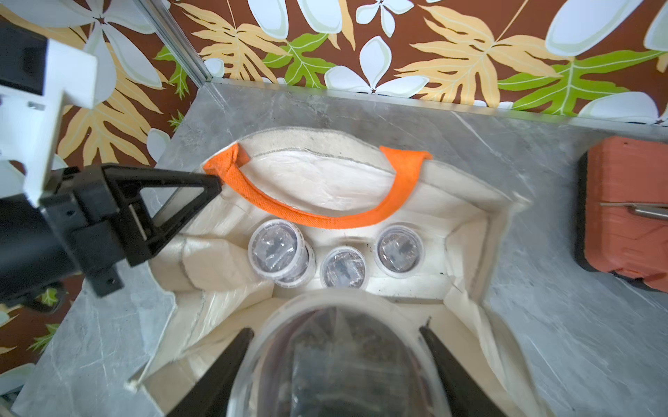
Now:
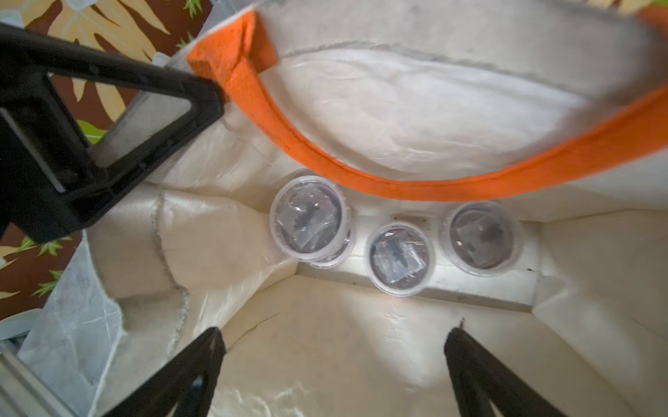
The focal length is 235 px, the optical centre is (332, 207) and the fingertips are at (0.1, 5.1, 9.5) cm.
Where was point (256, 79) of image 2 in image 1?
[239, 171]
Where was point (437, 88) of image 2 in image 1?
[334, 167]
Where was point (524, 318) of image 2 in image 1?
[439, 308]
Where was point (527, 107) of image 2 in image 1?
[373, 175]
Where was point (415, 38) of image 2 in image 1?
[315, 147]
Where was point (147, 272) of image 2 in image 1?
[179, 281]
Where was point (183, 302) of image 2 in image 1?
[202, 296]
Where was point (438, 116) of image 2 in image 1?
[339, 180]
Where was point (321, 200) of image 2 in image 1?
[283, 235]
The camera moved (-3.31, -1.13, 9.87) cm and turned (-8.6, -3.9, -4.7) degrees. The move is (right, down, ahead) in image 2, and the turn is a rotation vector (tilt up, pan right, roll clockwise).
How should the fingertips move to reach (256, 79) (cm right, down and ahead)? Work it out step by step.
Same point in image 1: (239, 171)
Lens distortion: small, but non-square pixels can throw off triangulation
Depth ≈ 11.5 cm
Right of the camera ≈ -3.7 cm
Down from the camera ≈ -5.9 cm
Offset = (right, down, depth) - fingertips = (-3.7, -5.9, 11.5) - (0.1, 5.1, 9.5) = (-3.8, -11.0, 2.0) cm
Between the fingers? no
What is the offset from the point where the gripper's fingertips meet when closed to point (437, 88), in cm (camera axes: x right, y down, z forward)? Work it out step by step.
Same point in image 1: (334, 167)
Lens distortion: small
Corrected for the turn = (334, 167) rotated by (8.6, 3.9, 4.7) degrees = (355, 130)
Shift in x = 355 - 437 = -82 px
Pixels from centre = 355 - 332 = 23 px
Depth = (focal length * move right - pixels from centre * move ahead) / shift = (235 * (-3.31) - 23 * 9.87) / (-82) = (-777.85 - 227.01) / (-82) = -1004.86 / (-82) = 12.3 cm
Right of the camera ≈ 5.5 cm
Down from the camera ≈ -5.8 cm
Offset = (right, down, depth) - fingertips = (5.5, -5.8, 12.3) - (0.1, 5.1, 9.5) = (5.4, -10.9, 2.8) cm
Between the fingers? no
